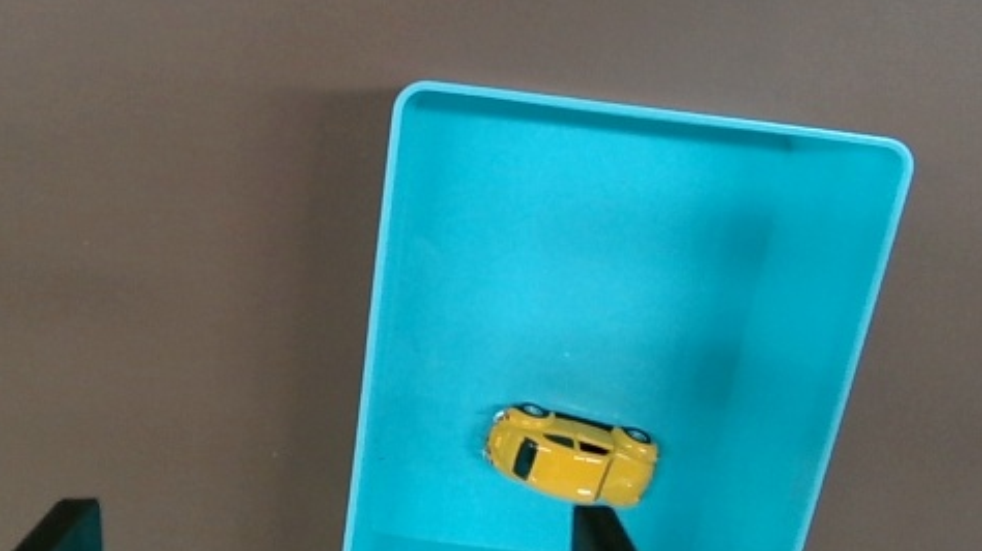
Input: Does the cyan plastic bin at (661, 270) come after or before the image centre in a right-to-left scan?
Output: before
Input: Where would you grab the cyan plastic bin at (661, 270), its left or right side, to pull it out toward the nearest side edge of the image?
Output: right
